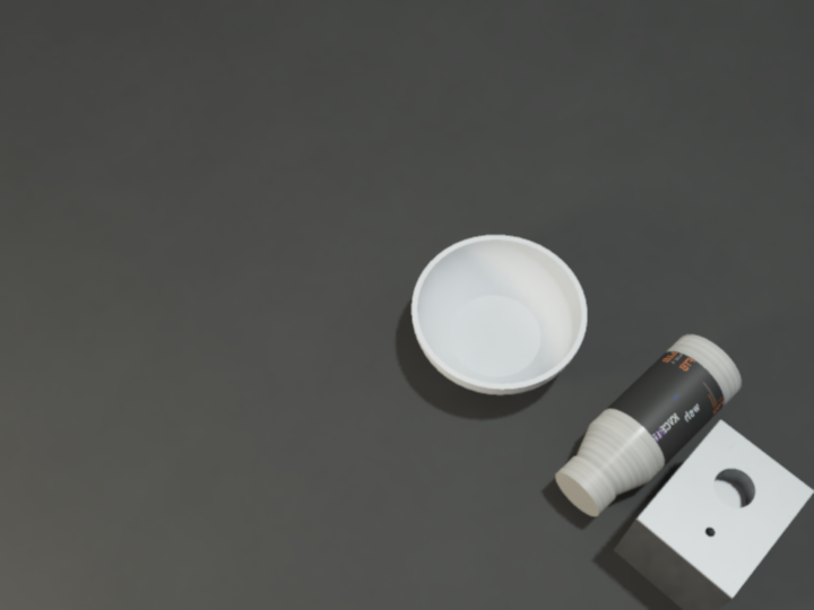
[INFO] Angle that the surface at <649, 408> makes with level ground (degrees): 8
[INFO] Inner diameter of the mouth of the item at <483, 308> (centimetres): 9.2
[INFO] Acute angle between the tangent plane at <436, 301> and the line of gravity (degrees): 38
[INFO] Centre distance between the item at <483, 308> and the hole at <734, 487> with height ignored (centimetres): 15.4
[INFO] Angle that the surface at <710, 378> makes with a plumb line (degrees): 67
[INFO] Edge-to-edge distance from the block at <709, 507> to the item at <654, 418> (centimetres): 0.6
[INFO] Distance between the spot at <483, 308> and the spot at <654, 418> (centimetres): 12.4
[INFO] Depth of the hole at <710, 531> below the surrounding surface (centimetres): 0.9
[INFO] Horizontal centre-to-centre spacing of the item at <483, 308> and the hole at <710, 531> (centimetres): 16.1
